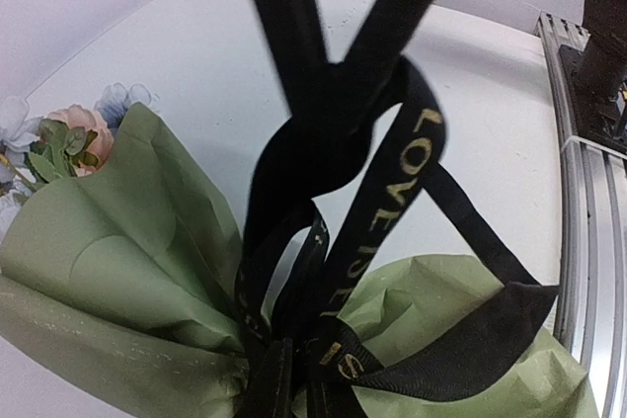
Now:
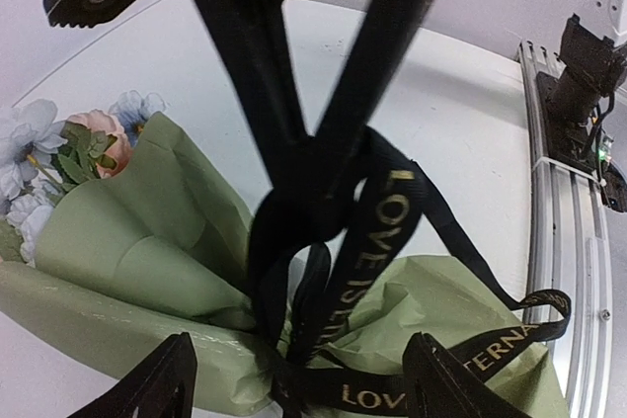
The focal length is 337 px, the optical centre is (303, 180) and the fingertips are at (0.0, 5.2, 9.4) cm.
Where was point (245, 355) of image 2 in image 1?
[208, 377]
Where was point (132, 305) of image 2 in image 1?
[87, 314]
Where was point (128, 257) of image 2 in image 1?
[84, 258]
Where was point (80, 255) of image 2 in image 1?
[39, 257]
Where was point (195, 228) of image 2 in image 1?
[168, 228]
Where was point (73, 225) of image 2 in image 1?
[35, 226]
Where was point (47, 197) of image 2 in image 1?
[16, 197]
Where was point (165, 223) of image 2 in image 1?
[136, 223]
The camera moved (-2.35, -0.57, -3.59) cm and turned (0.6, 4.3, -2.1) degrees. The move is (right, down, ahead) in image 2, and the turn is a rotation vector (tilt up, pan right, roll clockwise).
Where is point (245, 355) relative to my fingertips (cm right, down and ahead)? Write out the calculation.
In image 1: (208, 377)
Lens distortion: too large to triangulate
Estimated depth ≈ 15.4 cm
Right of the camera ≈ -3.0 cm
Down from the camera ≈ 8.9 cm
From the fingertips = (right, down, depth) − fingertips = (-3.0, 8.9, 15.4) − (0.0, 5.2, 9.4) = (-3.0, 3.7, 6.0) cm
Would closing now pinch that exact spot? no
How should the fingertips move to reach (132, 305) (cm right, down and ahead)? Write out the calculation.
In image 1: (87, 314)
Lens distortion: too large to triangulate
Estimated depth ≈ 15.7 cm
Right of the camera ≈ -9.2 cm
Down from the camera ≈ 6.7 cm
From the fingertips = (right, down, depth) − fingertips = (-9.2, 6.7, 15.7) − (0.0, 5.2, 9.4) = (-9.2, 1.5, 6.3) cm
Would closing now pinch that exact spot? no
